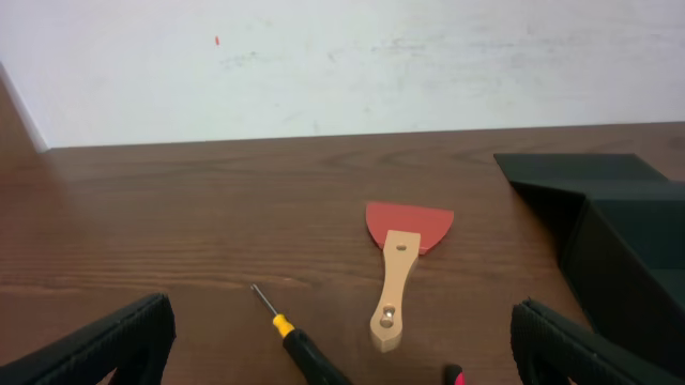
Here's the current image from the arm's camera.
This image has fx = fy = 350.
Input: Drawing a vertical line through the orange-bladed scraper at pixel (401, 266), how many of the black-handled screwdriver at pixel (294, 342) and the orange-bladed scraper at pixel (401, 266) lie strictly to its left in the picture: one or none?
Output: One.
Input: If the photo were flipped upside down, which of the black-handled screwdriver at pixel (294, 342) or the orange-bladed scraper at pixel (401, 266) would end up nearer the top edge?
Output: The black-handled screwdriver.
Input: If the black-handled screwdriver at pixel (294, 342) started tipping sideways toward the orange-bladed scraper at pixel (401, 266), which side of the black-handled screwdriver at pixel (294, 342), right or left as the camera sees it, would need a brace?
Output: Right.
